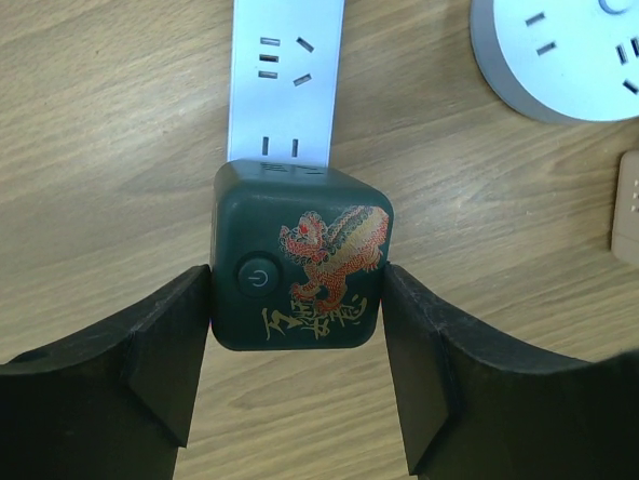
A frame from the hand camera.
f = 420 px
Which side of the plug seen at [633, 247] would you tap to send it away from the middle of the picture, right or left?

Left

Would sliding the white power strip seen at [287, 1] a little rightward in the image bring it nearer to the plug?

Yes

